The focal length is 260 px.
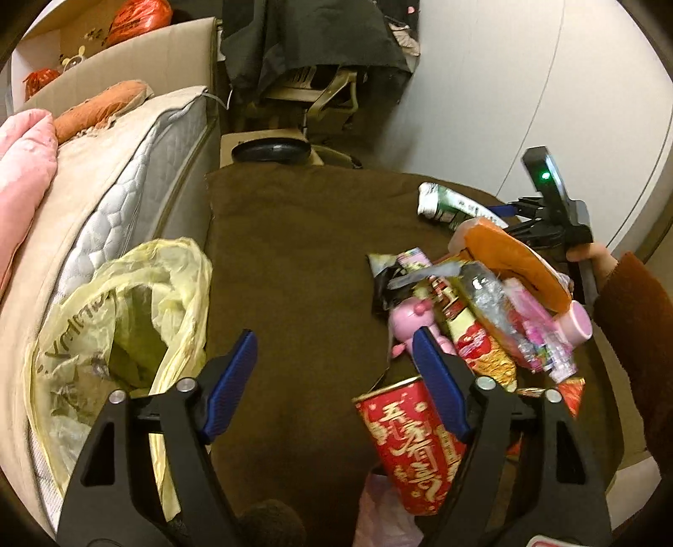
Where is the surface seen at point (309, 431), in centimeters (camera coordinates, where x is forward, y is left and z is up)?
(13.9, 1.5, -10.3)

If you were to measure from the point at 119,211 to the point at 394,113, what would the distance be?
139.2 centimetres

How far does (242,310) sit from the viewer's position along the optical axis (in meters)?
0.185

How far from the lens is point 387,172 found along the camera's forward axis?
0.369 metres

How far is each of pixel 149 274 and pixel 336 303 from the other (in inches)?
7.46

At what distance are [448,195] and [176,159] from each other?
665 millimetres

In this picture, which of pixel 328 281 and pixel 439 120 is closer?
pixel 328 281

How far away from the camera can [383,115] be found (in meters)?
1.355

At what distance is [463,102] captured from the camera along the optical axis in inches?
28.03

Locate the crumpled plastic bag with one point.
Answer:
(125,311)

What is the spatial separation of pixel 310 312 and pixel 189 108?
30.90 inches

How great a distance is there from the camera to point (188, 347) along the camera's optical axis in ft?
0.492

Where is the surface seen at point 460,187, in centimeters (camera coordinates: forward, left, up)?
(40.8, -22.8, 14.5)

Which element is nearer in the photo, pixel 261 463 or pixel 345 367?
pixel 261 463

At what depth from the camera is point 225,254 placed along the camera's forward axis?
216mm

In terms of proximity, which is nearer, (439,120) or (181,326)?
(181,326)

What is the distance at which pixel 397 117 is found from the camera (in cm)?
121.2

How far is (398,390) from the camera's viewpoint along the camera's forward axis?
114 millimetres
